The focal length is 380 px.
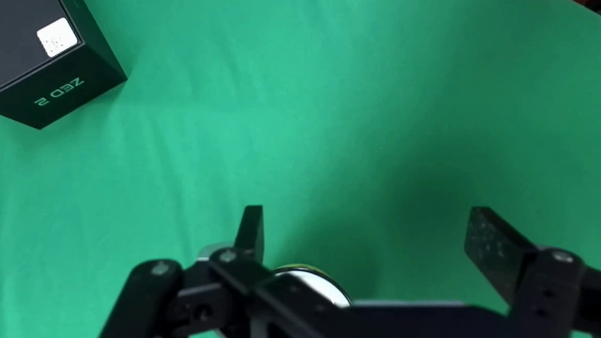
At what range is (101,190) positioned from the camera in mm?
365

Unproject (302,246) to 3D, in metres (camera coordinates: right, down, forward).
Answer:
(0.001, 0.072, 0.352)

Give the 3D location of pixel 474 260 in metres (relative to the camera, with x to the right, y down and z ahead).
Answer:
(0.070, 0.037, 0.153)

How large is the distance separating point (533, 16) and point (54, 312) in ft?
1.771

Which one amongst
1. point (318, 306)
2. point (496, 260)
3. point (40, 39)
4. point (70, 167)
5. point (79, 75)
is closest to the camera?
point (318, 306)

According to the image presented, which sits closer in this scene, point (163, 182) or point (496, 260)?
point (496, 260)

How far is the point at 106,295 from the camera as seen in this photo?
0.351 m

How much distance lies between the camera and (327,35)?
38.2 cm

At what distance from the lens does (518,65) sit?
371mm

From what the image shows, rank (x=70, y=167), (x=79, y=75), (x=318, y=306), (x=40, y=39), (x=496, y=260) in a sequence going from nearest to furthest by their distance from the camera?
(x=318, y=306) < (x=496, y=260) < (x=40, y=39) < (x=79, y=75) < (x=70, y=167)

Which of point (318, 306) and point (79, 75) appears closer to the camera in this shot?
point (318, 306)

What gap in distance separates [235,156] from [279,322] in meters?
0.290

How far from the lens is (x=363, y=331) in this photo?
0.076m

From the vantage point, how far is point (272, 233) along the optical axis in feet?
1.164

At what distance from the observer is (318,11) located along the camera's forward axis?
0.386m

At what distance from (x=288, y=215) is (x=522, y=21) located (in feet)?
0.977

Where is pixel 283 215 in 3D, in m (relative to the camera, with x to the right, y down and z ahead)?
(-0.016, 0.044, 0.357)

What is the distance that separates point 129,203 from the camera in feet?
1.190

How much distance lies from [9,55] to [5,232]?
0.170m

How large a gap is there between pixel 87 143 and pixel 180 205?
113 mm

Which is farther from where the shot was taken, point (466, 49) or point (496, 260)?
point (466, 49)

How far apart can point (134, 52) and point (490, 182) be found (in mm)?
371

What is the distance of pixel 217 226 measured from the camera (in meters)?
0.357
